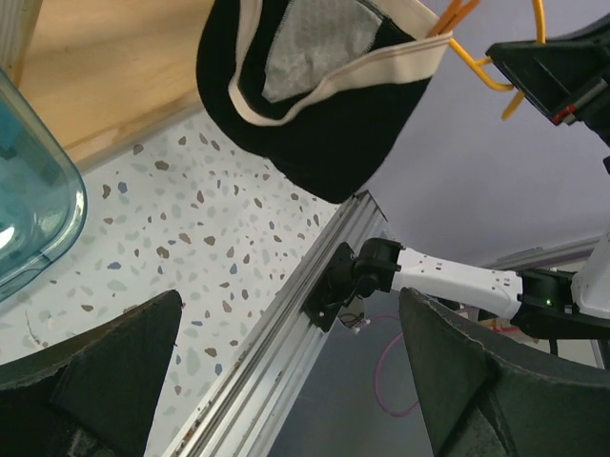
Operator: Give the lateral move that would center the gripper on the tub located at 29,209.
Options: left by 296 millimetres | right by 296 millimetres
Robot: left by 296 millimetres
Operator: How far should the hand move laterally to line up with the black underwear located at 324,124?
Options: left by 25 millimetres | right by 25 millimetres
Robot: right by 25 millimetres
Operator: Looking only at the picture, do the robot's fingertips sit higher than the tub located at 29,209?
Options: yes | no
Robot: no
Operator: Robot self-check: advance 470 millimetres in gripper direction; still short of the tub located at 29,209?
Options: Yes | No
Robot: No
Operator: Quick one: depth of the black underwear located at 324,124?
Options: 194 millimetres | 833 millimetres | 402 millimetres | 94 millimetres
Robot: 402 millimetres
